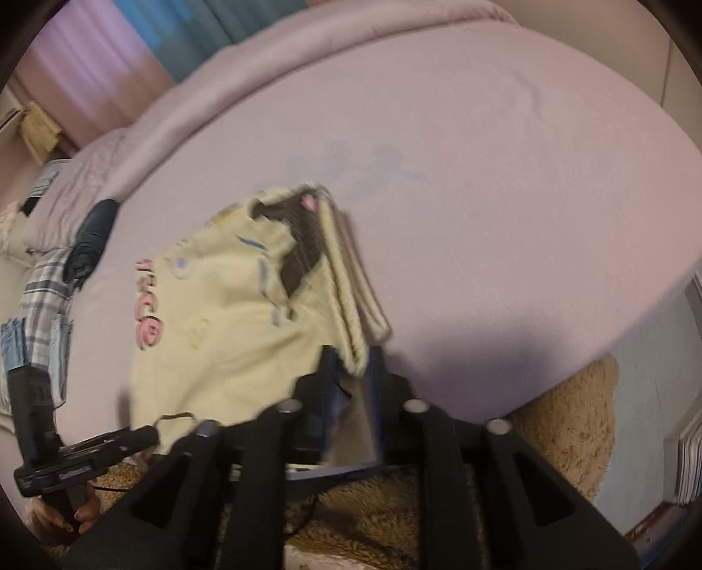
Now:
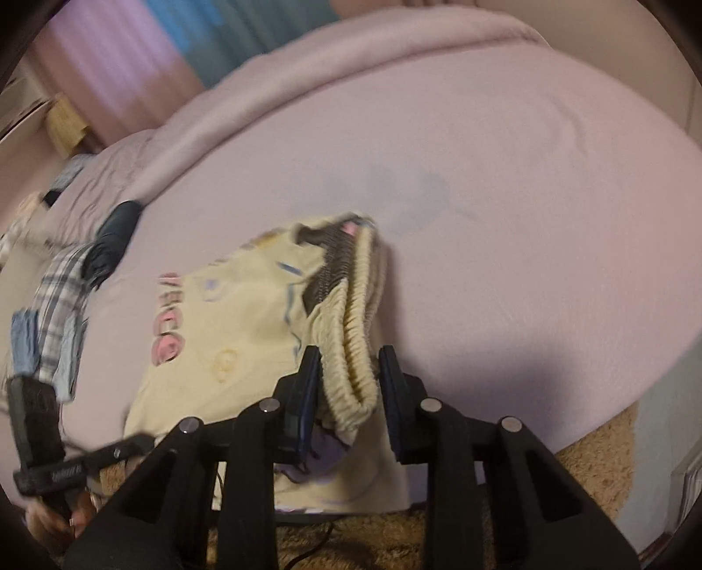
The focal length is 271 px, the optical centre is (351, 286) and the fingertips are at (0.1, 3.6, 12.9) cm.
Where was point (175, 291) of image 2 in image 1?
[149, 276]
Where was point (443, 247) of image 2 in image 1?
[395, 209]
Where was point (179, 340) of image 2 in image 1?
[158, 322]
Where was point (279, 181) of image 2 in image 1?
[244, 164]
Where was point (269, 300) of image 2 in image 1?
[238, 274]
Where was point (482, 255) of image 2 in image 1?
[433, 215]
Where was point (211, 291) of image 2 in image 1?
[181, 269]
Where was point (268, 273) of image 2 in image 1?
[231, 248]
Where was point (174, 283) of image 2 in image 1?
[148, 269]
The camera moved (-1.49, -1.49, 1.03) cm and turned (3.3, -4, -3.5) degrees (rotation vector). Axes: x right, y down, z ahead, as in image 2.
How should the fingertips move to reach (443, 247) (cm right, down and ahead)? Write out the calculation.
In image 1: (395, 209)
Lens distortion: too large to triangulate
Estimated depth ≈ 16.3 cm
Right of the camera ≈ 5.9 cm
Down from the camera ≈ -2.5 cm
Offset = (right, down, depth) - fingertips = (5.9, -2.5, 16.3) - (0.1, 3.6, 12.9) = (5.8, -6.1, 3.4) cm
Between the fingers? no
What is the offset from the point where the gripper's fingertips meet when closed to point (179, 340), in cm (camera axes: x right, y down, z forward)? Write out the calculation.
In image 1: (158, 322)
Lens distortion: too large to triangulate
Estimated depth ≈ 21.0 cm
Right of the camera ≈ -15.9 cm
Down from the camera ≈ 5.1 cm
Offset = (right, down, depth) - fingertips = (-15.9, 5.1, 21.0) - (0.1, 3.6, 12.9) = (-16.0, 1.5, 8.1) cm
Between the fingers? no
